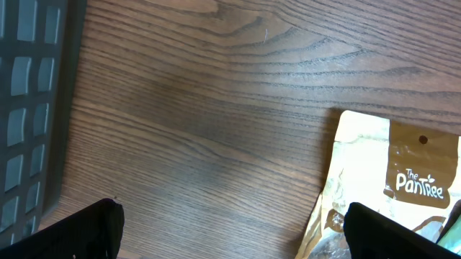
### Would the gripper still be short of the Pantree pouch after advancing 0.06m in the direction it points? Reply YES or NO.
YES.

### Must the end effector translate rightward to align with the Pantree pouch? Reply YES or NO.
YES.

